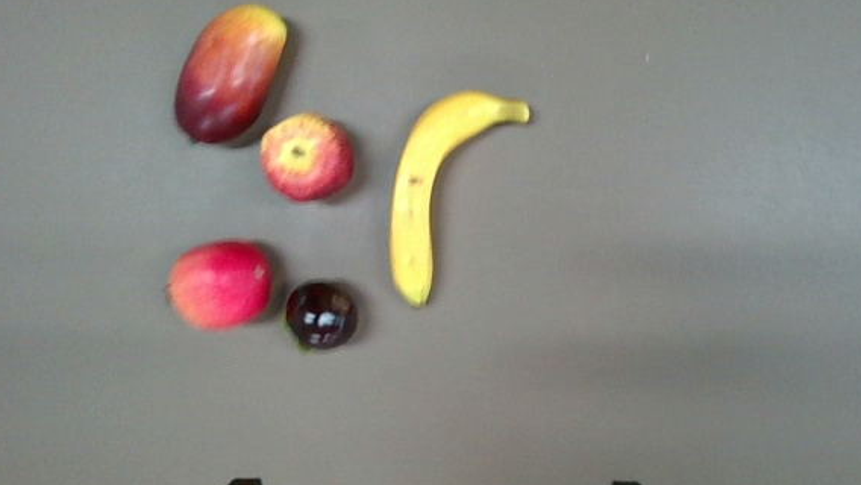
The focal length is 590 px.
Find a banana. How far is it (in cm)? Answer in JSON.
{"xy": [463, 115], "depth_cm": 47.3}
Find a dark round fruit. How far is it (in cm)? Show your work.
Position in the image: (322, 309)
Endpoints: (285, 316), (356, 316)
Span in pixels = 356 - 285 = 71 px
Physical span ≈ 5.8 cm
Depth = focal length × physical span / span in pixels = 590 × 5.8 / 71 = 48.2 cm
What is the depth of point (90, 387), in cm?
54.9
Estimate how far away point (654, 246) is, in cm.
51.5
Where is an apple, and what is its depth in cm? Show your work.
Position in the image: (305, 153)
Endpoints: (264, 172), (350, 143)
Span in pixels = √((350 - 264)² + (172 - 143)²) = 91 px
Physical span ≈ 7.1 cm
Depth = focal length × physical span / span in pixels = 590 × 7.1 / 91 = 46.0 cm
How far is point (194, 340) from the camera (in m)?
0.540
